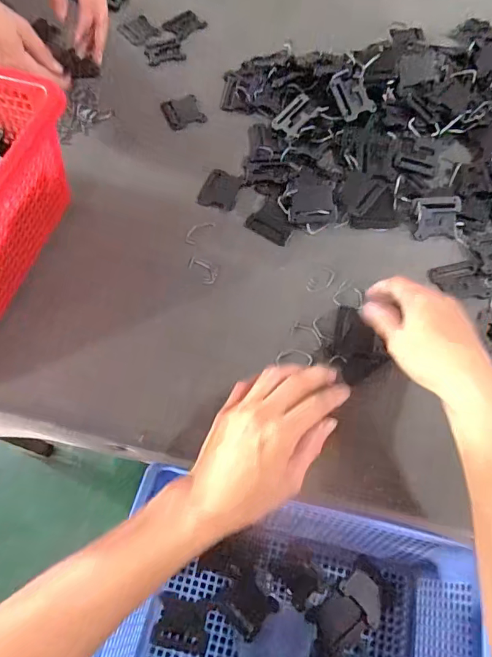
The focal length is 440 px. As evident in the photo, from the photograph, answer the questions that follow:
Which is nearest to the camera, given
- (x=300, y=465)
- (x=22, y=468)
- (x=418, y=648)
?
(x=300, y=465)

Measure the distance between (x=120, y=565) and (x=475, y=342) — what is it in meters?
0.282

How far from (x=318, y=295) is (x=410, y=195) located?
0.161 metres

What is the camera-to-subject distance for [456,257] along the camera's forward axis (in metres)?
0.457

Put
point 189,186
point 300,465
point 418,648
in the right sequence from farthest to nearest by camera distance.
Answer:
point 189,186 > point 418,648 > point 300,465

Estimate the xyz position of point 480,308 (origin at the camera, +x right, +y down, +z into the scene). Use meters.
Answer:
(0.230, -0.020, 0.436)

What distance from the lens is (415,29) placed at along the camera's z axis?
626mm

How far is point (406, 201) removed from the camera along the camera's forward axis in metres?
0.482

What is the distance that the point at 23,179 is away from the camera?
38.1 centimetres

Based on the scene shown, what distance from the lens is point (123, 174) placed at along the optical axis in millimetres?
513

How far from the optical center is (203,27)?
2.091 feet

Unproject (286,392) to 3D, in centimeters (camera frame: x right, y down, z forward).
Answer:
(3.0, 4.8, 33.1)

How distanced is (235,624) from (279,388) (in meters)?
0.262

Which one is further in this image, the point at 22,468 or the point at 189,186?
the point at 22,468

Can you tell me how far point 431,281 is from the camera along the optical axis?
1.474 feet

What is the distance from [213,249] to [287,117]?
20.6 centimetres

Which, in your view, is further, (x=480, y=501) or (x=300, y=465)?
(x=300, y=465)

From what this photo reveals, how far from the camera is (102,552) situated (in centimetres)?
28.5

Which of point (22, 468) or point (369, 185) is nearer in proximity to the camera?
point (369, 185)

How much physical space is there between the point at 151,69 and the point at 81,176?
0.699 feet

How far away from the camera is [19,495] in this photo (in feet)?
3.438

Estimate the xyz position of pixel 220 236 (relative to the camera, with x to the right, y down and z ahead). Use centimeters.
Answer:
(-2.7, -9.7, 47.0)

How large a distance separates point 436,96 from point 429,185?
12.6 cm
